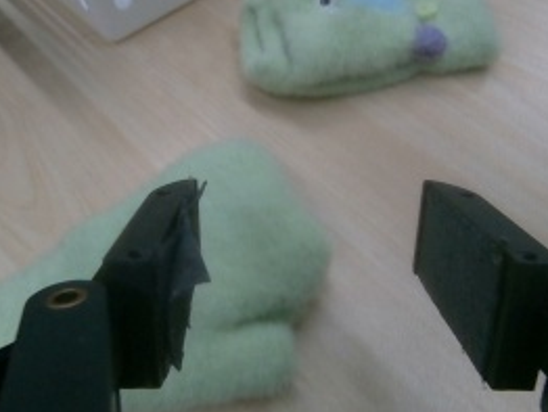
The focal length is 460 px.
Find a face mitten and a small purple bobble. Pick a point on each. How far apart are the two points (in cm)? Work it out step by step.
Face mitten: at (346, 30), depth ≈ 18.7 cm
Small purple bobble: at (429, 47), depth ≈ 19.0 cm
Offset in the image plane ≈ 3.6 cm
Depth offset = 19.0 - 18.7 = 0.3 cm
Total distance = √(offset in the image plane² + depth offset²) = √(3.6² + 0.3²) = 3.6 cm
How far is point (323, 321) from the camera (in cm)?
14.8
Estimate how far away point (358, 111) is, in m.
0.195
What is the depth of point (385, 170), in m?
0.178
